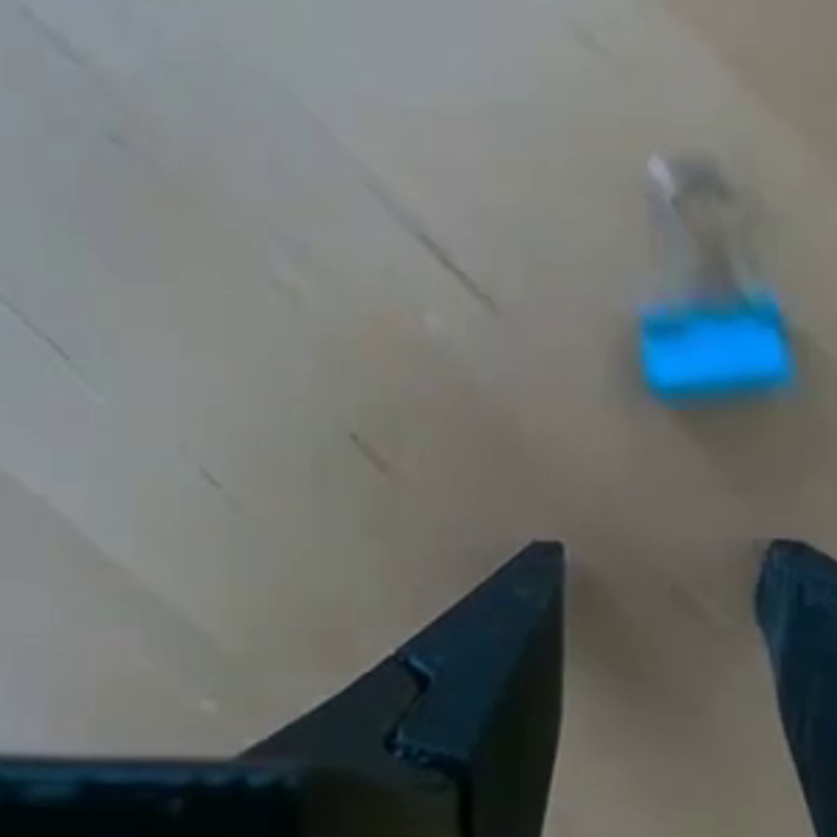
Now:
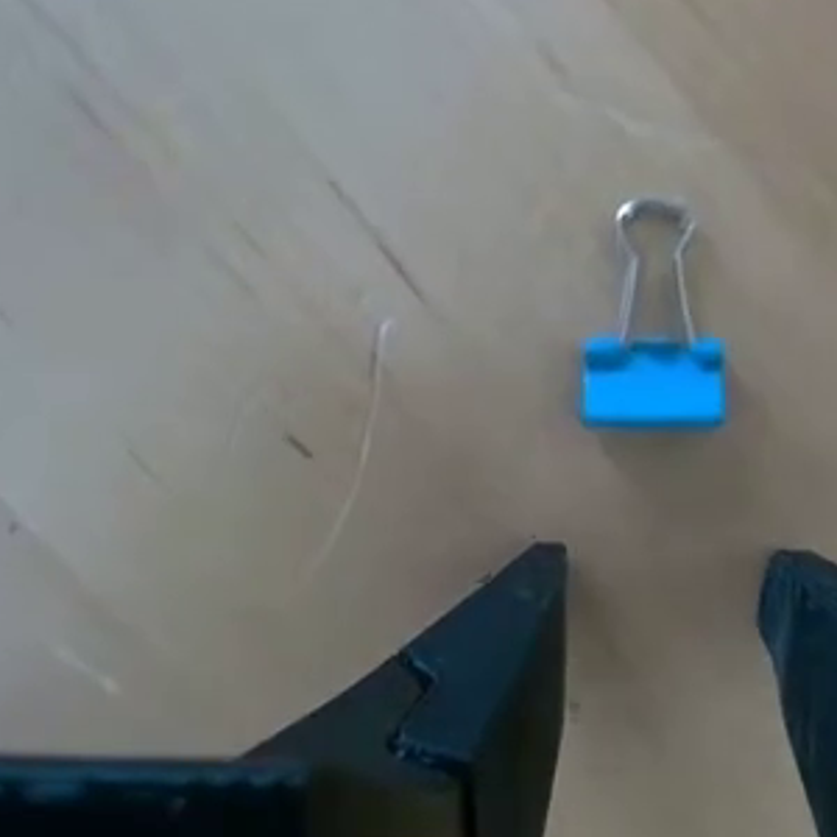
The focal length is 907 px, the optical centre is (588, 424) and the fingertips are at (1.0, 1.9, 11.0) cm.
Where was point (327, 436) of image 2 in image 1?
[390, 432]
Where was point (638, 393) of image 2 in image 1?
[700, 356]
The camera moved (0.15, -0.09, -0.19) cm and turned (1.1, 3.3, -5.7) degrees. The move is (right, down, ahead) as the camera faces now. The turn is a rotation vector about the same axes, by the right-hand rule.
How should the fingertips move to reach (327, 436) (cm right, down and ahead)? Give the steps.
Same point in image 1: (390, 432)
Lens distortion: small
Corrected for the turn = (390, 432) rotated by (-1.1, -3.3, 5.7) degrees = (334, 427)
Parallax in y = 427 - 436 = -9 px, too small to triangulate
Depth by eye ≈ 10.5 cm
Right of the camera = (x - centre x) · depth / focal length = (327 - 588) · 10.5 / 907 = -3.0 cm
Down from the camera = (y - centre y) · depth / focal length = (436 - 424) · 10.5 / 907 = 0.1 cm
Offset = (right, down, depth) - fingertips = (-3.0, 0.1, 10.5) - (1.0, 1.9, 11.0) = (-4.0, -1.8, -0.5) cm
Is that point where the fingertips would close? no
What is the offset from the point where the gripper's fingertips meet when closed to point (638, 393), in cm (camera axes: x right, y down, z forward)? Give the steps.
Same point in image 1: (700, 356)
Lens distortion: small
Corrected for the turn = (700, 356) rotated by (-1.1, -3.3, 5.7) degrees = (653, 383)
Parallax in x = 653 - 638 = 15 px
Pixels from centre = 653 - 588 = 65 px
Depth = (focal length · move right - pixels from centre · move ahead) / parallax = (907 · 0.15 - 65 · (-0.19)) / 15 = (136.05 - (-12.35)) / 15 = 148.4 / 15 = 9.9 cm
Right of the camera = (x - centre x) · depth / focal length = (638 - 588) · 9.9 / 907 = 0.5 cm
Down from the camera = (y - centre y) · depth / focal length = (393 - 424) · 9.9 / 907 = -0.3 cm
Offset = (right, down, depth) - fingertips = (0.5, -0.3, 9.9) - (1.0, 1.9, 11.0) = (-0.5, -2.2, -1.1) cm
Is that point where the fingertips would close? no
